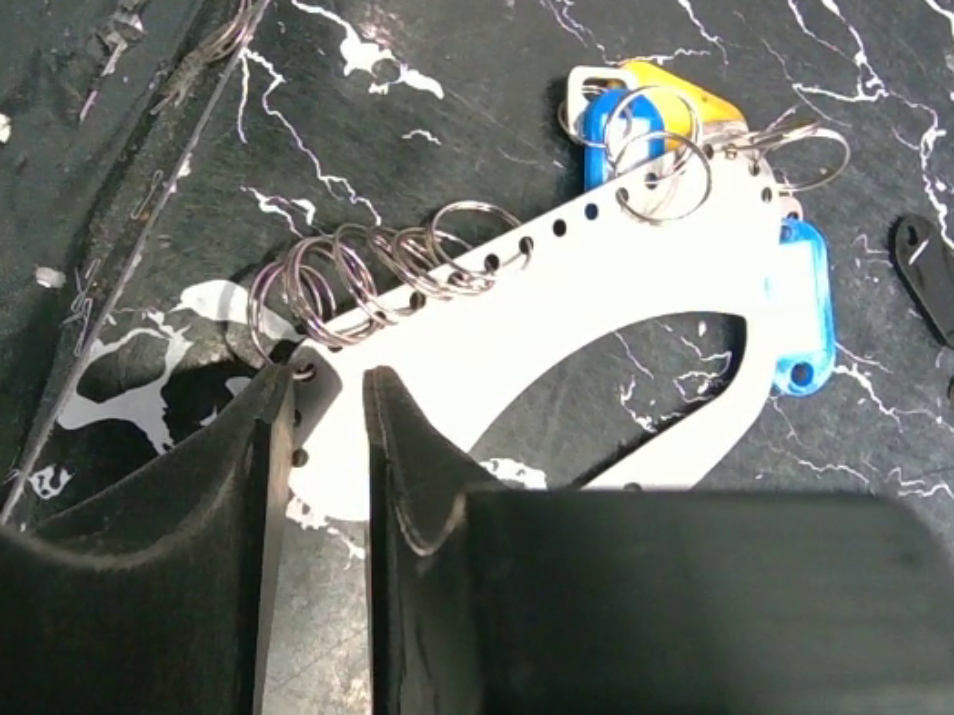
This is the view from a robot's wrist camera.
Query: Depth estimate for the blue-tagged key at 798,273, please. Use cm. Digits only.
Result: 21.5
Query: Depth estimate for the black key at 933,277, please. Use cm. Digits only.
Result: 24.4
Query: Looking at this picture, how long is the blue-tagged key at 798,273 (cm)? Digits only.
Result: 4.9
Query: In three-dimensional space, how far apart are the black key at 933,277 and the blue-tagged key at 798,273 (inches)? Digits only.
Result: 2.6
